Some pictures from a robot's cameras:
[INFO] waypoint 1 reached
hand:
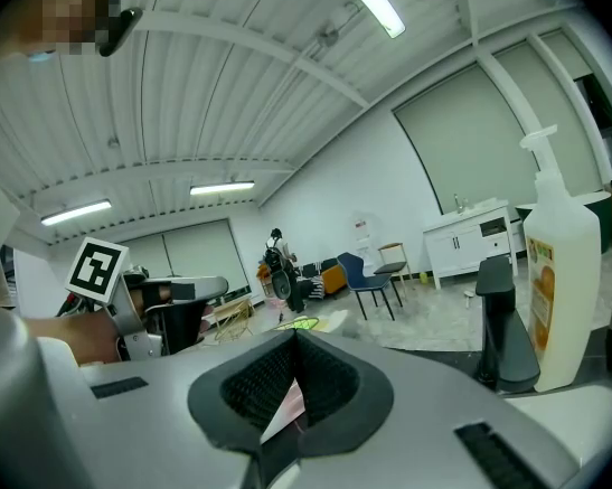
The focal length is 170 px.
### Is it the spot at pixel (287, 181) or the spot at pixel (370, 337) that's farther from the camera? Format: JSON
{"estimate": "spot at pixel (287, 181)"}

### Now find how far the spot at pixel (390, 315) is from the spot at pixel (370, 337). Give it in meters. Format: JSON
{"estimate_m": 0.34}

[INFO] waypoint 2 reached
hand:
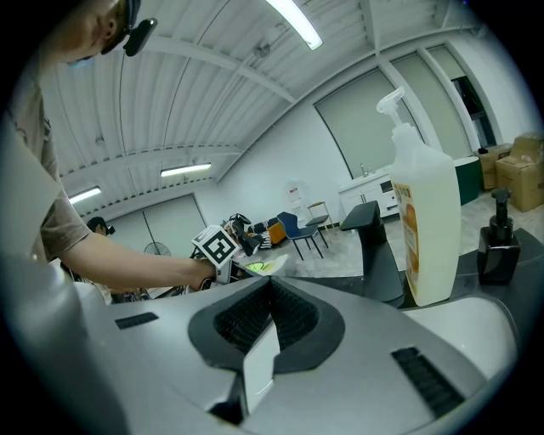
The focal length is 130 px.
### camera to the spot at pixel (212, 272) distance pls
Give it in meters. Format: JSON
{"estimate_m": 0.24}

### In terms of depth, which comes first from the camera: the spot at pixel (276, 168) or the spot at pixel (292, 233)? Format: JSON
{"estimate": "spot at pixel (292, 233)"}

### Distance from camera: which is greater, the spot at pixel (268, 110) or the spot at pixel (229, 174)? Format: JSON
{"estimate": "spot at pixel (229, 174)"}

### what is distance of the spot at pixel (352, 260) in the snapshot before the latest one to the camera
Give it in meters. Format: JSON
{"estimate_m": 2.08}

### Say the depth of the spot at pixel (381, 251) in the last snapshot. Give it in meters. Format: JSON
{"estimate_m": 0.16}

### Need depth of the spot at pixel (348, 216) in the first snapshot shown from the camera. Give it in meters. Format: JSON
{"estimate_m": 3.09}

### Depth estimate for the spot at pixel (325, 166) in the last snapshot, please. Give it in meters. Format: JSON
{"estimate_m": 2.45}

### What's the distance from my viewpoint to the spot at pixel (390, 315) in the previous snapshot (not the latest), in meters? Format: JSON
{"estimate_m": 1.64}

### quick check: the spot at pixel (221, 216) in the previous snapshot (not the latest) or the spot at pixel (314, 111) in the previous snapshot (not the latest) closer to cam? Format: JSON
{"estimate": "spot at pixel (314, 111) in the previous snapshot (not the latest)"}

